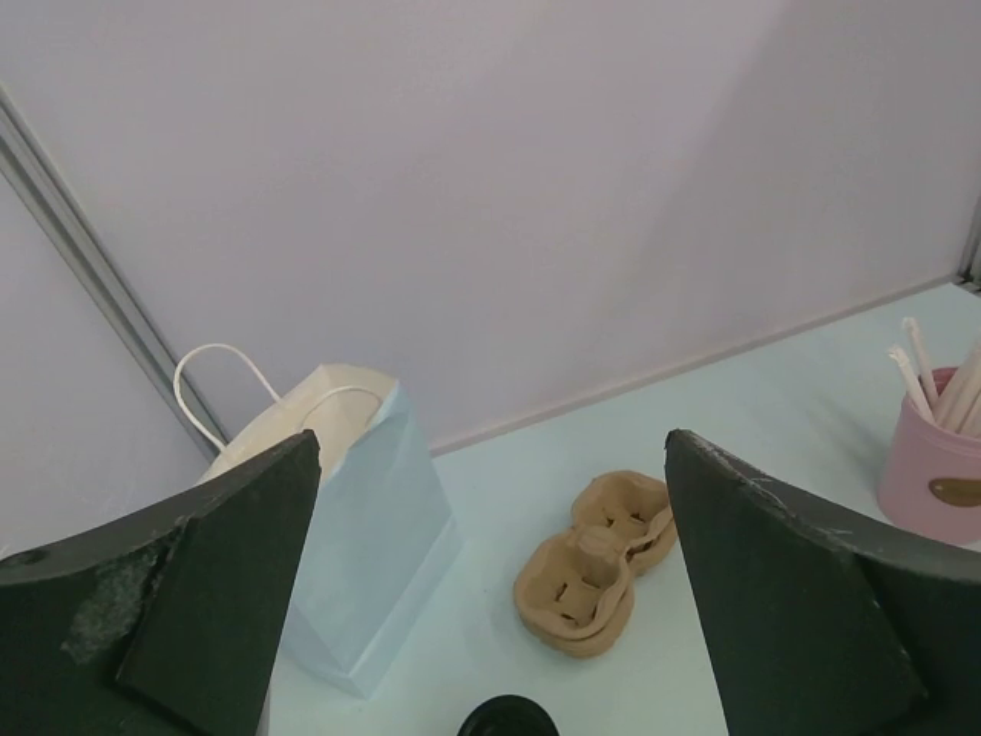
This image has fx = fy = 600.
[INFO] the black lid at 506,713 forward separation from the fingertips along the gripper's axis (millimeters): 14
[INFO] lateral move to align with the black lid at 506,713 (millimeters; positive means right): 11
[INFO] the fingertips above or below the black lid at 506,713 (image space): above
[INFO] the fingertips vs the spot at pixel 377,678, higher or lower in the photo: higher
